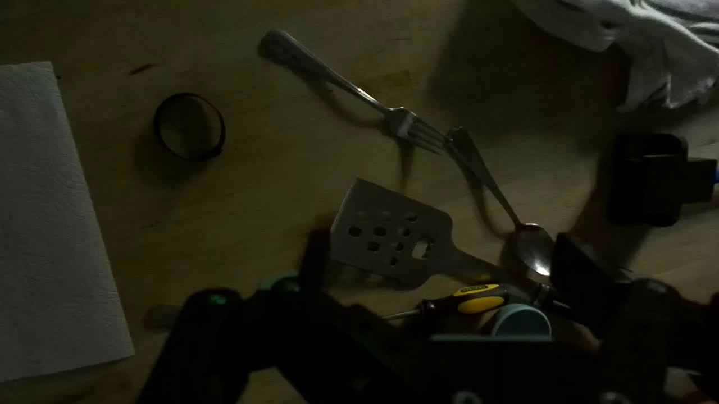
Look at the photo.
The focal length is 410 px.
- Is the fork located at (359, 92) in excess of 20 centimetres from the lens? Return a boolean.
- true
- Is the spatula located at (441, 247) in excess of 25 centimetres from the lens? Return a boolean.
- true
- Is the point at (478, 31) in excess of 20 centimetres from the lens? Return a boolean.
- true
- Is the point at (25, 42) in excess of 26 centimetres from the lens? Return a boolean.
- true
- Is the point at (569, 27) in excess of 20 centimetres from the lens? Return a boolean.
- true
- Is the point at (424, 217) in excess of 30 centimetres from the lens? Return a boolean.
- true
